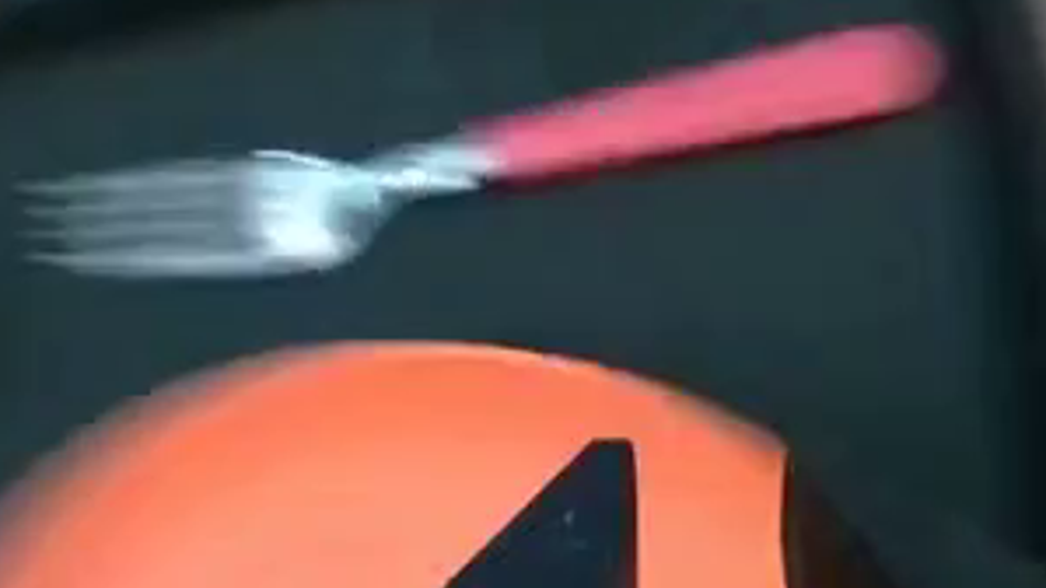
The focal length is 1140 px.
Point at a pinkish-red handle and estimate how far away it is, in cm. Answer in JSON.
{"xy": [851, 75], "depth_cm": 24.1}
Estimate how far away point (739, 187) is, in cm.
24.7
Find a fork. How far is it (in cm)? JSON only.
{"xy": [267, 211], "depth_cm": 27.1}
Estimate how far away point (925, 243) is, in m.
0.237
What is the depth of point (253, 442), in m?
0.249
